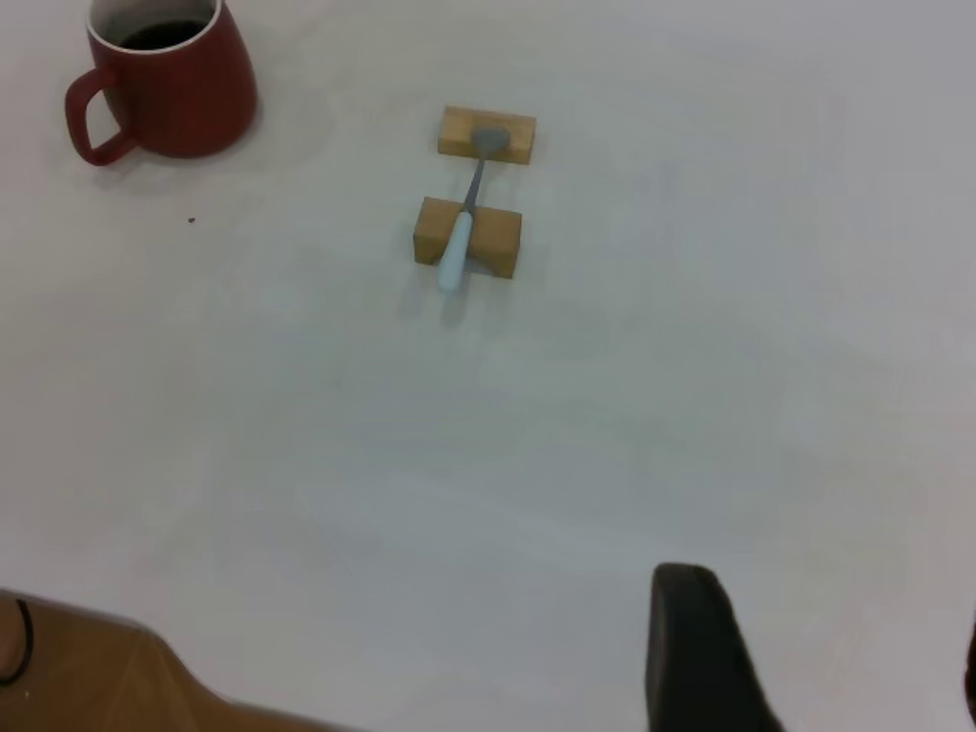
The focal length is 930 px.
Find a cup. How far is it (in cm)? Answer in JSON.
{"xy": [160, 86], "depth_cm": 54.7}
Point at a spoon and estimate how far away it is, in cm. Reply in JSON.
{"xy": [461, 246], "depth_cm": 53.3}
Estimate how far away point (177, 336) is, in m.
0.534
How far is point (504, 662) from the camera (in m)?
0.452
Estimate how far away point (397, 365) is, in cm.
53.0
